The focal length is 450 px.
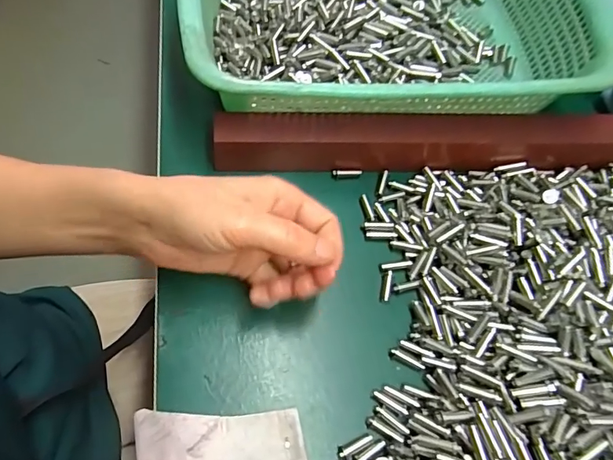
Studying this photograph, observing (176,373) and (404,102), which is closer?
(176,373)

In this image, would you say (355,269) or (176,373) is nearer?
(176,373)

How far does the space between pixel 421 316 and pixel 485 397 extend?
54 mm

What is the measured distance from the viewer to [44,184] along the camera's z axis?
242 mm

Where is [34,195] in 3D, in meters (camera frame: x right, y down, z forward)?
(-0.161, -0.020, 0.242)

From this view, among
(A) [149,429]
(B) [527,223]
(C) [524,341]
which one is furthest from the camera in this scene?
(B) [527,223]

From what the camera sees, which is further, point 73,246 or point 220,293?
point 220,293

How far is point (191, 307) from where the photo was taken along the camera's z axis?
27.8cm

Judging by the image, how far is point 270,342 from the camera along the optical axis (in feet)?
0.91

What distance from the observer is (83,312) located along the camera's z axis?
44.2 centimetres

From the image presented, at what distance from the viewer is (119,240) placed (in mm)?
240

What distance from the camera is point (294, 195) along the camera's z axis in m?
0.25

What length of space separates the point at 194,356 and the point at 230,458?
0.06 metres

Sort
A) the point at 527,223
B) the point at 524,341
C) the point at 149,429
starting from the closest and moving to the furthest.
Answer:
1. the point at 149,429
2. the point at 524,341
3. the point at 527,223

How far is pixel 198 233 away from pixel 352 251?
12.9 centimetres

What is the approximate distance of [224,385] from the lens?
0.861ft

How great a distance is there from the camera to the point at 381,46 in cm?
34.1

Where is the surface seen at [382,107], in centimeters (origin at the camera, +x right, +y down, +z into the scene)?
(5.1, -8.6, 31.6)

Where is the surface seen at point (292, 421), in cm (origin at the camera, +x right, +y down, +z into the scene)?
(-1.0, 10.8, 25.8)

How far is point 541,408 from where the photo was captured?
254mm

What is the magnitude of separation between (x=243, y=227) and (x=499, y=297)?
170mm

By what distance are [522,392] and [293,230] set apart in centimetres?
15.2

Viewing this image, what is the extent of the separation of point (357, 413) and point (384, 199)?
14.4cm
